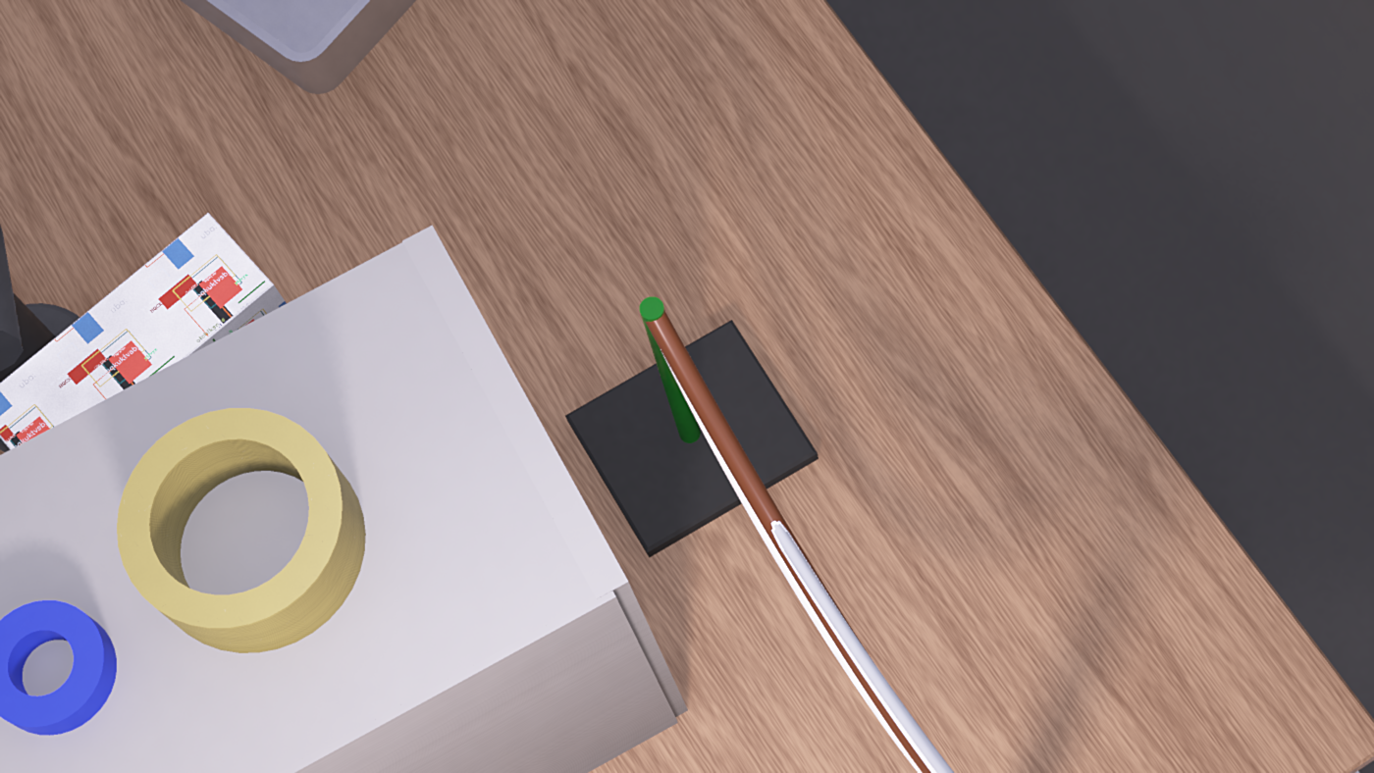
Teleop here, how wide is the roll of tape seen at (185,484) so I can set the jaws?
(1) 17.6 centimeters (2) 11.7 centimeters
2
